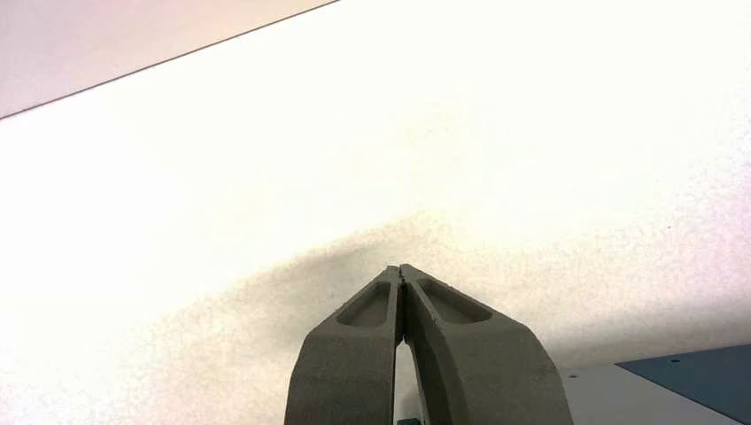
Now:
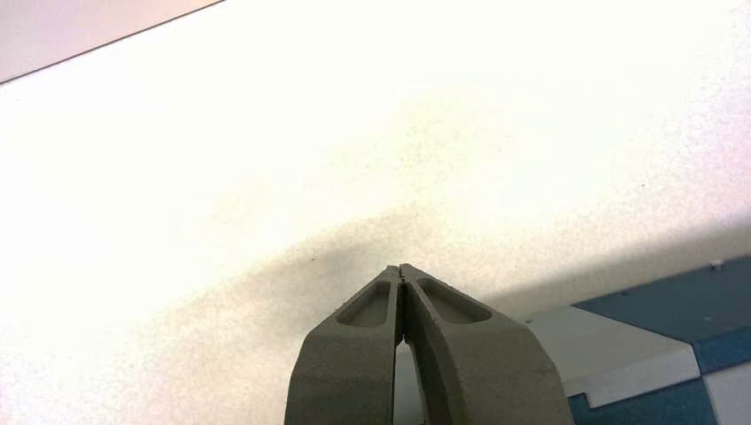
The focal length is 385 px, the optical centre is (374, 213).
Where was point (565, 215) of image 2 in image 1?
[589, 255]
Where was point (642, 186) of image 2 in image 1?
[667, 227]
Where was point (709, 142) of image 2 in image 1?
[735, 185]
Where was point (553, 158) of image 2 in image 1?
[577, 198]
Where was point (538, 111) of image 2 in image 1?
[562, 149]
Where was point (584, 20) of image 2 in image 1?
[608, 61]
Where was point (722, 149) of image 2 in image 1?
[748, 191]
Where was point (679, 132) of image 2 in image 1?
[704, 174]
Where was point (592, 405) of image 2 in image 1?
out of view
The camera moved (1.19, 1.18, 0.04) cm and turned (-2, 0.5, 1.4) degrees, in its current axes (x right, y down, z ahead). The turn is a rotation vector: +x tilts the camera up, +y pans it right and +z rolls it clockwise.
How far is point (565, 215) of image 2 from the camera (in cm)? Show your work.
In image 1: (589, 255)
Lens distortion: small
Corrected for the turn = (589, 255) rotated by (2, -0.5, -1.4) degrees = (585, 236)
Parallax in y = 236 - 215 = 21 px
Pixels from centre = 236 - 213 = 23 px
Depth = (focal length * move down - pixels from centre * move ahead) / parallax = (385 * 1.18 - 23 * 0.04) / 21 = (454.3 - 0.92) / 21 = 453.38 / 21 = 21.6 cm
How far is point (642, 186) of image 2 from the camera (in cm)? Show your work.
In image 1: (667, 227)
Lens distortion: small
Corrected for the turn = (667, 227) rotated by (2, -0.5, -1.4) degrees = (662, 206)
Parallax in x = 662 - 642 = 20 px
Pixels from centre = 662 - 374 = 288 px
Depth = (focal length * move right - pixels from centre * move ahead) / parallax = (385 * 1.19 - 288 * 0.04) / 20 = (458.15 - 11.52) / 20 = 446.63 / 20 = 22.3 cm
